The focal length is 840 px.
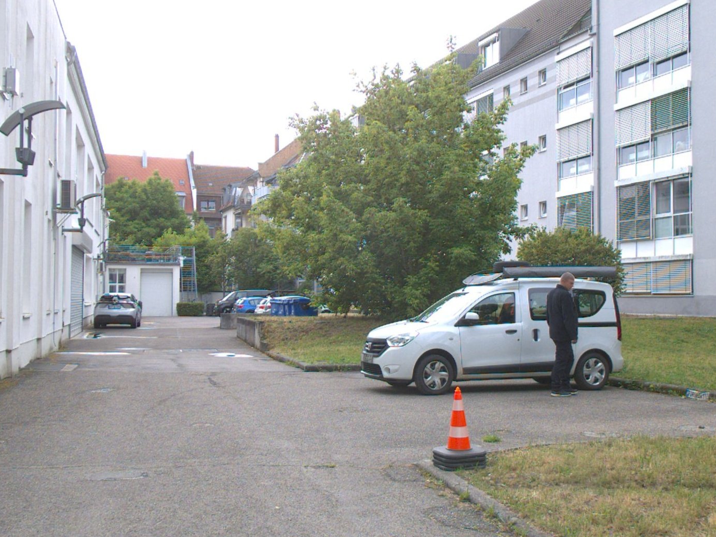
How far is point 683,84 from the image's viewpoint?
31803 millimetres

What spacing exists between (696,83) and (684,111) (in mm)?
1061

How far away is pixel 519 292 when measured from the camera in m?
13.5

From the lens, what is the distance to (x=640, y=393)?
13562 millimetres

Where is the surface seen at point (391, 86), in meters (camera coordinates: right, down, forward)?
(1.19, -6.13, 29.65)

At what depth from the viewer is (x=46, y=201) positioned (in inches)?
773

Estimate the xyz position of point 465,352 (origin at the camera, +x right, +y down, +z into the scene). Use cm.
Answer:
(166, 124, 1294)

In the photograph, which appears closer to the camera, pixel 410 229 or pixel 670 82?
pixel 410 229

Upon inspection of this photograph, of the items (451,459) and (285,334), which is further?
(285,334)

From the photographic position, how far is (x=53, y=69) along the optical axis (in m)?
21.7

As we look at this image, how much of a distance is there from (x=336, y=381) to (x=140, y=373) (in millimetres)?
4289

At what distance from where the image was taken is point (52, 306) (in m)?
21.9

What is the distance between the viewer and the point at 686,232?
33.7 m

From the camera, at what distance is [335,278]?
82.2 ft

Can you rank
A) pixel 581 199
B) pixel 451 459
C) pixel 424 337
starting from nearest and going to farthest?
pixel 451 459 < pixel 424 337 < pixel 581 199

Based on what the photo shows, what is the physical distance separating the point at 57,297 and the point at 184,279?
4855 cm

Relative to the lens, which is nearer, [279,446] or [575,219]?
[279,446]

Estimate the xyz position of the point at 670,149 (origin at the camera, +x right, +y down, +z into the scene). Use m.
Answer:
(12.22, -4.42, 32.71)

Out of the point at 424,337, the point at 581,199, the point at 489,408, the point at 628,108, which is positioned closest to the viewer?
the point at 489,408

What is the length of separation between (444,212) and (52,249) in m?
10.7

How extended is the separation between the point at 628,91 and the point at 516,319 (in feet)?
80.1

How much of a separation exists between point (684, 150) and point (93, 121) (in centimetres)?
2393

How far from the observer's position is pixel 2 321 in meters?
14.4
